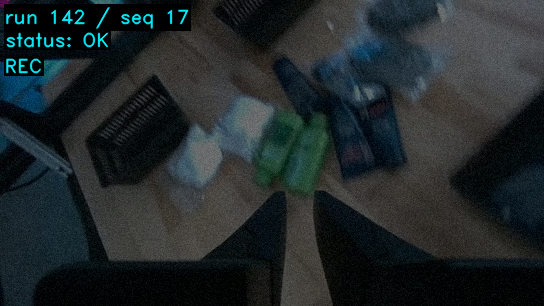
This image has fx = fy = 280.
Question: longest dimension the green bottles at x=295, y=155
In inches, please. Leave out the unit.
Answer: 4.0

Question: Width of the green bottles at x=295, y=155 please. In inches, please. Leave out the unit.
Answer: 1.6

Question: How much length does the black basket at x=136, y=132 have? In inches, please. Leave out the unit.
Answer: 6.4

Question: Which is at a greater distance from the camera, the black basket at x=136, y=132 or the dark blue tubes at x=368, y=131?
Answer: black basket

